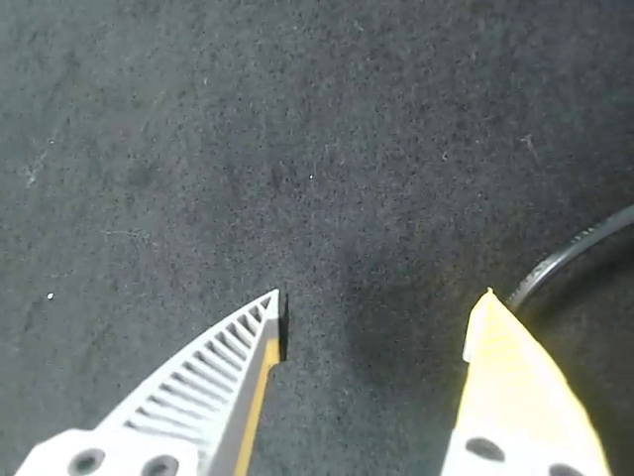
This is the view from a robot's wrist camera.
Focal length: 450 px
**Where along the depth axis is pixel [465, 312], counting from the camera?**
0.13m

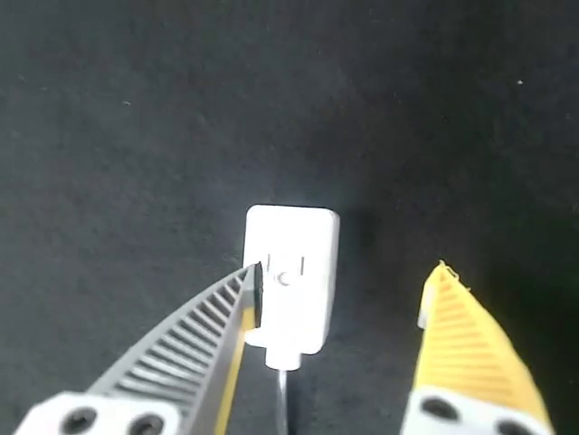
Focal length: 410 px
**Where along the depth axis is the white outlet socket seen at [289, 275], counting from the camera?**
0.13m

